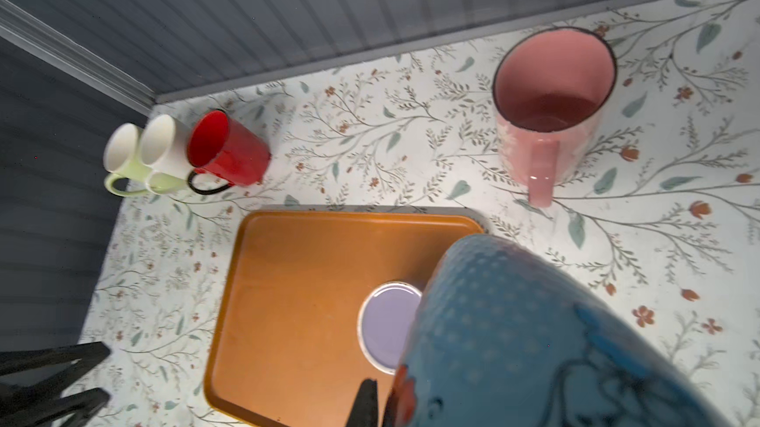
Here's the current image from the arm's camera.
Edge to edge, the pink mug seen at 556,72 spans 0.084 m.
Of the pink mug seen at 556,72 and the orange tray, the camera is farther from the orange tray.
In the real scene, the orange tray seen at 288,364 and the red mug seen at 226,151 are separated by 0.290 m, point to point.
